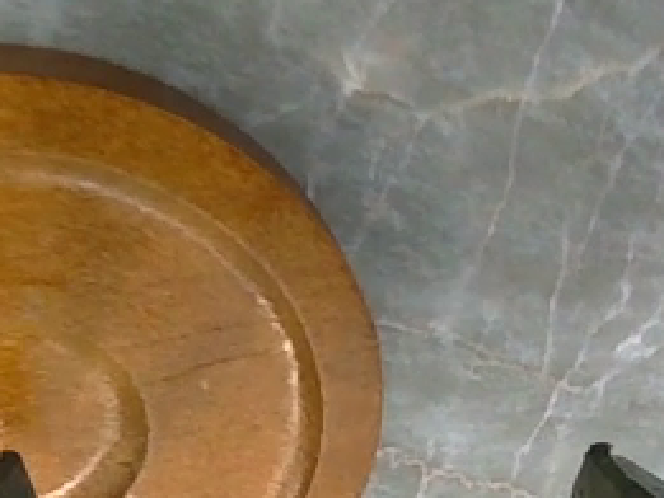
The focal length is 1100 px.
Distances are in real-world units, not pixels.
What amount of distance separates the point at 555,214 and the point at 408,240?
0.023 meters

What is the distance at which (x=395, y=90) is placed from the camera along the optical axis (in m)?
0.150

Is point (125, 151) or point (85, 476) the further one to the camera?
point (85, 476)

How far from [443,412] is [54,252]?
71 millimetres

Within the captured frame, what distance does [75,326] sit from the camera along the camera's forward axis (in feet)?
0.483

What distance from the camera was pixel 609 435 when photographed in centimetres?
19.1

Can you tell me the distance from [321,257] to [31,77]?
0.150ft

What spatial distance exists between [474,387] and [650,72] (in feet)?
0.182

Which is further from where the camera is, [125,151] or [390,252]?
[390,252]

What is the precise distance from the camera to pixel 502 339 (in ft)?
0.573

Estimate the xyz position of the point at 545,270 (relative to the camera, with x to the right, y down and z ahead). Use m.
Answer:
(0.033, 0.004, 0.170)

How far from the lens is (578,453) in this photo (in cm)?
19.1

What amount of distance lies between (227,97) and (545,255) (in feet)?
0.184

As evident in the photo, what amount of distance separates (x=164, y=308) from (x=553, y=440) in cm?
7.7

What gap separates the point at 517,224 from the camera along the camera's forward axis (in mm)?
165

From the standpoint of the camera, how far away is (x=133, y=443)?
0.518ft

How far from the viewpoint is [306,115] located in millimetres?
148

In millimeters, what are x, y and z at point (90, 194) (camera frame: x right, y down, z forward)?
(-30, -7, 139)

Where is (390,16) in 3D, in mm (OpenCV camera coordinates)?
(8, -30, 145)

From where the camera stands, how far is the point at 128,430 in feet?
0.515
